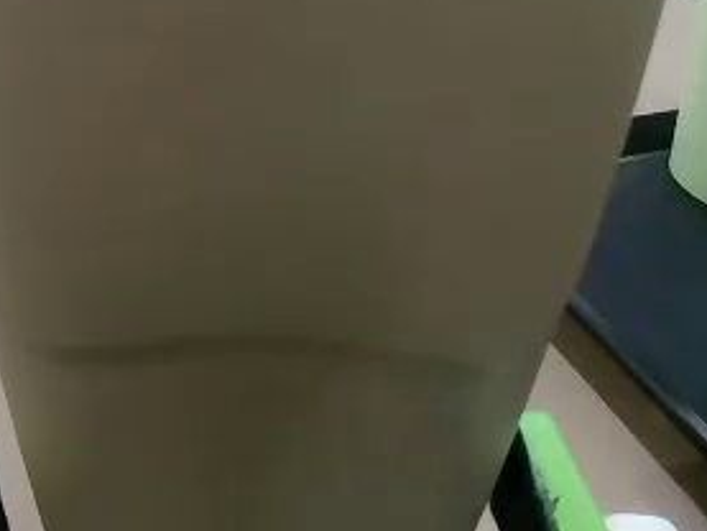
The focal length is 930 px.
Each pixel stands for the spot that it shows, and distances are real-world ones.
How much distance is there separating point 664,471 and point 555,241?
0.16 m

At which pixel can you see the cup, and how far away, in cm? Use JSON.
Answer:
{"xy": [292, 228], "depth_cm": 7.0}

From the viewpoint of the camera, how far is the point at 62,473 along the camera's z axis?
9.5 centimetres

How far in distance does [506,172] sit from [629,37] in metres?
0.02

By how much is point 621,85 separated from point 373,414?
0.04 metres

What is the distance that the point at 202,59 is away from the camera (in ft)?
0.20

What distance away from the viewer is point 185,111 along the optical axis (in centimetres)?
6.3

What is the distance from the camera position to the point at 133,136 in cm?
6.5

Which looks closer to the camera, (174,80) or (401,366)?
(174,80)

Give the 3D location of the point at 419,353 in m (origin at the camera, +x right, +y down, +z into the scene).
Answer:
(0.006, 0.008, 0.082)

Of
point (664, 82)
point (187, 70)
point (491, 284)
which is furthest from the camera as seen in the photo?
point (664, 82)

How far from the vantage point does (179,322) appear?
75 mm

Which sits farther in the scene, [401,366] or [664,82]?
[664,82]

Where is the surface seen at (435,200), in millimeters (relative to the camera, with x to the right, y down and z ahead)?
(6, -5, 71)

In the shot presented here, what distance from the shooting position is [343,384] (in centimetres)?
8.1

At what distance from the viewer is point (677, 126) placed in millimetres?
345

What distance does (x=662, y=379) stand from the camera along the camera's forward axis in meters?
0.25

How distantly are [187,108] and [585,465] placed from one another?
18.9 cm
